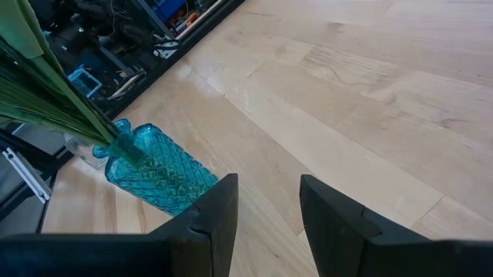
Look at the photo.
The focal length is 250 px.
Relative to my fingers, the vase at (158, 177) is on my left.
The approach depth from the fingertips to the vase at (158, 177) is about 7.7 centimetres.
